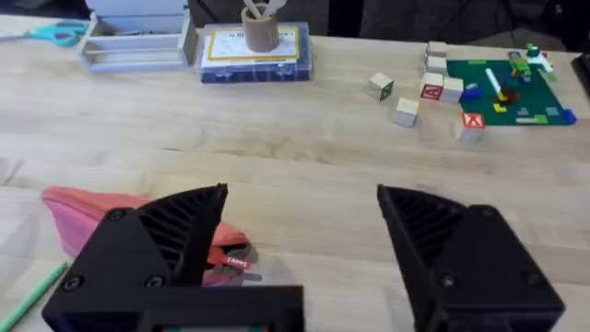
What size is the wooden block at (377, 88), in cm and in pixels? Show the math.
Physical size: about 3.9 cm
Opposite edges: (372, 97), (386, 76)
Size in pixels = sqrt((386 - 372)^2 + (97 - 76)^2) = 25 px
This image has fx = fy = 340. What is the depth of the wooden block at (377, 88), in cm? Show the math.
Depth = focal length * physical size / size in pixels = 340 * 3.9 / 25 = 53.0 cm
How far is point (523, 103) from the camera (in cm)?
55.2
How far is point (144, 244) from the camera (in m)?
0.123
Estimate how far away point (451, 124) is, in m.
0.534
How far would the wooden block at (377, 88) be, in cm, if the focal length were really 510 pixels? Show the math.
Depth = focal length * physical size / size in pixels = 510 * 3.9 / 25 = 79.6 cm
